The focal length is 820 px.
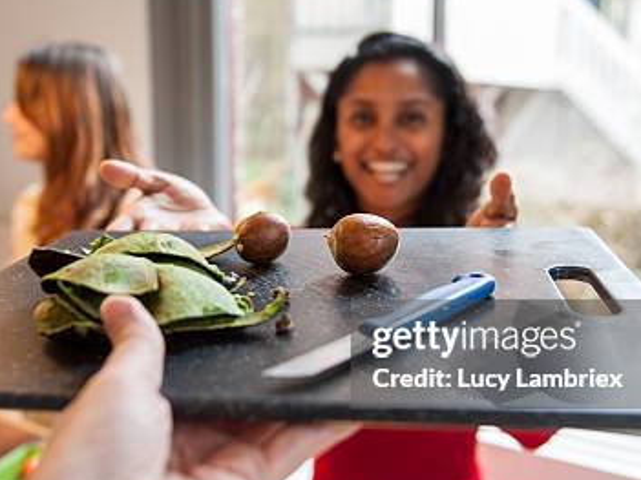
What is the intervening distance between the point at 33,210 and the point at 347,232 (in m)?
1.29

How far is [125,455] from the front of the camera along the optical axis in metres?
0.48

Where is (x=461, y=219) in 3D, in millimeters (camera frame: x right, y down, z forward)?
(214, -31, 1284)

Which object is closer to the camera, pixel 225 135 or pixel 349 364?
pixel 349 364

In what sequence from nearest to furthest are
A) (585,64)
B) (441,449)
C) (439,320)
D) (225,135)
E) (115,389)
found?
(115,389), (439,320), (441,449), (585,64), (225,135)

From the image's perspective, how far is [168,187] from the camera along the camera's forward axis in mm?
922

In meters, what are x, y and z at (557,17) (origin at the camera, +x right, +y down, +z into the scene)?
(0.45, -0.42, 1.59)

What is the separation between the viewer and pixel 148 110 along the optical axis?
1.90 meters

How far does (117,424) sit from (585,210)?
1.34 meters

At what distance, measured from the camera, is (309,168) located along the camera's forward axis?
1.42 m

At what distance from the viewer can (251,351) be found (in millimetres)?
499

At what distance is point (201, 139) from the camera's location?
6.09 feet

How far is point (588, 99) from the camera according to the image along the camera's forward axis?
5.28 ft

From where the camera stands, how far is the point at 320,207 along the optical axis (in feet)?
4.47

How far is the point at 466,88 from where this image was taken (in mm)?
1308

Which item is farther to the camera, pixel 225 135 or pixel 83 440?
pixel 225 135

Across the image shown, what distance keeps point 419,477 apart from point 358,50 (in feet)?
2.15

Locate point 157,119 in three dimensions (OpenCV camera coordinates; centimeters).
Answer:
(-38, -28, 187)

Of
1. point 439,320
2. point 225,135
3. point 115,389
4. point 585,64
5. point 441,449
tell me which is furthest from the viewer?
point 225,135

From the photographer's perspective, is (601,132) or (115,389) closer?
(115,389)

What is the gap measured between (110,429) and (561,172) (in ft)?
4.43

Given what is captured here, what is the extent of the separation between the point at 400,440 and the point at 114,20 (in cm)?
124

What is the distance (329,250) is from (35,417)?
75cm
